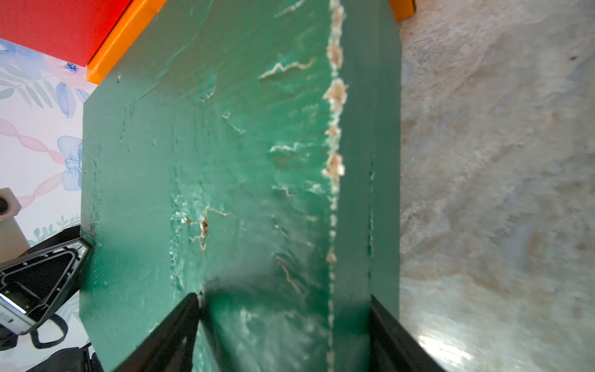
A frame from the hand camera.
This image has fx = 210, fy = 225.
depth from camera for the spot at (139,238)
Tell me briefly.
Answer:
Depth: 14.3 cm.
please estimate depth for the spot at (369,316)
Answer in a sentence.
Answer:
It's roughly 8.0 cm from the lens.
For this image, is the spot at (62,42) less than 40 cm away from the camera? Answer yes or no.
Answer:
yes
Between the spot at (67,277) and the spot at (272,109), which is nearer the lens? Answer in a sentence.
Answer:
That's the spot at (272,109).
